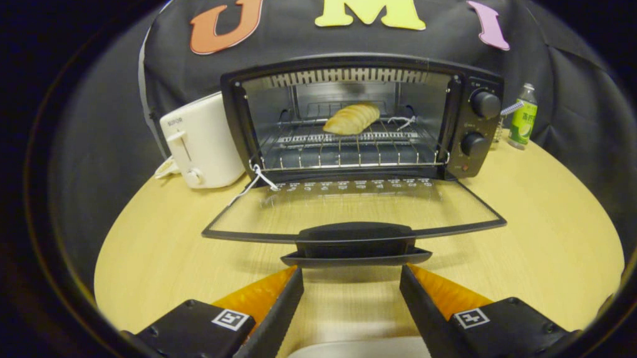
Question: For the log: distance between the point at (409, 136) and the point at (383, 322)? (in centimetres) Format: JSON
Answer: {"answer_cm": 29.1}

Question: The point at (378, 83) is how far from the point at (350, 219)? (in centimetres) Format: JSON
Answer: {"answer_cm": 31.8}

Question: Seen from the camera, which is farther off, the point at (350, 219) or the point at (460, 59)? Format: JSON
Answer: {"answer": "point at (460, 59)"}

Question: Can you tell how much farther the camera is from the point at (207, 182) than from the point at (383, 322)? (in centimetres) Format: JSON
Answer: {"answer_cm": 18.4}

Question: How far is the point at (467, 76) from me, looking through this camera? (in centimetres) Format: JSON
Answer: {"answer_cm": 15.1}

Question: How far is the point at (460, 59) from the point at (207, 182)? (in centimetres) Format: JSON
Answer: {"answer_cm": 77.4}

